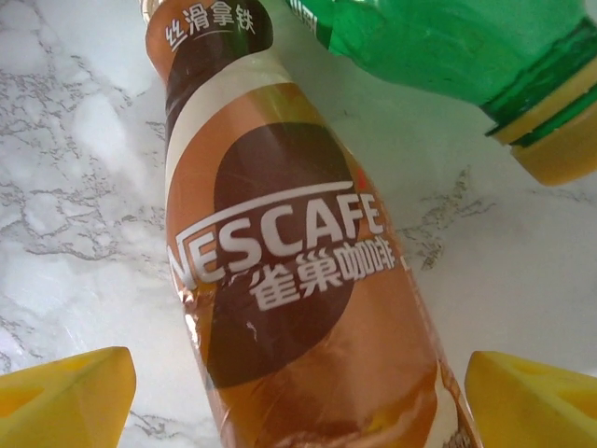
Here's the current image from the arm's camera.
Question: What's the spatial distance between pixel (x=170, y=326) and pixel (x=249, y=393) (mm)? Tell me briefly.
Answer: The distance of pixel (x=170, y=326) from pixel (x=249, y=393) is about 80 mm.

Question: distance camera the orange-brown Nescafe bottle at (x=298, y=280)
In mm, please. Use a full sentence.
Answer: The scene depth at the orange-brown Nescafe bottle at (x=298, y=280) is 68 mm.

Question: Give me the range from the camera to pixel (x=249, y=393). In mm, please. Use a full sentence.
Answer: Seen from the camera, pixel (x=249, y=393) lies at a depth of 67 mm.

Question: Kindly provide the distance between the orange-brown Nescafe bottle at (x=298, y=280) and pixel (x=4, y=215). In mm, please. Use a full sentence.
Answer: The Euclidean distance from the orange-brown Nescafe bottle at (x=298, y=280) to pixel (x=4, y=215) measures 144 mm.

Question: Can you tell me which is farther away, pixel (x=548, y=351) or pixel (x=377, y=371)? Use a full sentence.
Answer: Comparing how far pixel (x=548, y=351) and pixel (x=377, y=371) are from the camera, the farther is pixel (x=548, y=351).

Question: What is the depth value of pixel (x=311, y=289) (mm)? Use a full sentence.
Answer: The distance from the camera to pixel (x=311, y=289) comes out to 68 mm.

Question: I want to know how far pixel (x=4, y=215) is from the camera. In mm, please. Tell me briefly.
Answer: The range from the camera to pixel (x=4, y=215) is 147 mm.

Question: What's the distance to pixel (x=170, y=326) from the camera position (mm)? Tell me briefly.
Answer: The z-distance from the camera to pixel (x=170, y=326) is 137 mm.

